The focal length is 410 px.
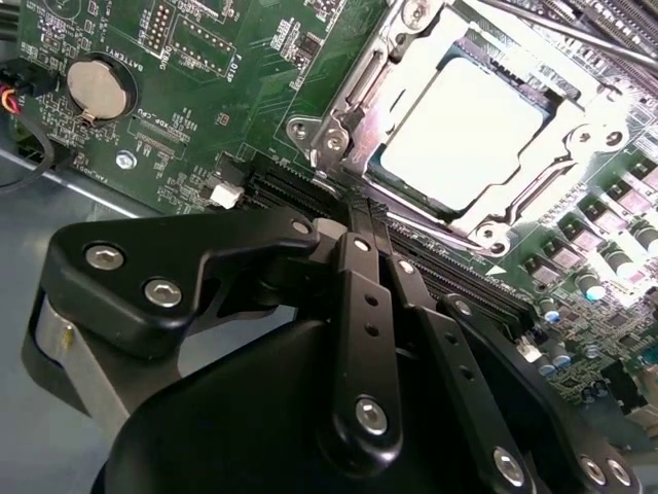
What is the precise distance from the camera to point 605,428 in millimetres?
208

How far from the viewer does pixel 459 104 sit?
0.129 metres

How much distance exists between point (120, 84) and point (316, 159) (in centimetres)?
7.0

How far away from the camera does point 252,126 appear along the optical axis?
14.7cm

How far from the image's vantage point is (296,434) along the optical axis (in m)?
0.062

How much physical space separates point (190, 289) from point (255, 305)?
0.034 meters

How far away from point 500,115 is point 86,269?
123 millimetres

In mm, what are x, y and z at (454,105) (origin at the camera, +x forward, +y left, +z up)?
(130, -41, 44)

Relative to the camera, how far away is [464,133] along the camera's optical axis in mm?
135

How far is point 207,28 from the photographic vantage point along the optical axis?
130 millimetres

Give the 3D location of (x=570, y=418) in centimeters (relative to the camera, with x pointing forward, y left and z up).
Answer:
(8.8, -5.3, -3.8)

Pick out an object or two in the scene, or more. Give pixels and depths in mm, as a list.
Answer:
- green motherboard [194, 125]: 148 mm
- cpu [463, 135]: 135 mm

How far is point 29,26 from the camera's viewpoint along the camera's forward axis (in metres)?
0.133

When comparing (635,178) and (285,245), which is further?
(635,178)

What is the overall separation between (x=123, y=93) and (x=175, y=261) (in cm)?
8.9

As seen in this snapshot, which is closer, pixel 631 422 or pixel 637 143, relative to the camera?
pixel 637 143

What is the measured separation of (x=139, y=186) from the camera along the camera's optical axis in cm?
16.5

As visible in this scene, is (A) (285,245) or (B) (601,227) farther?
(B) (601,227)
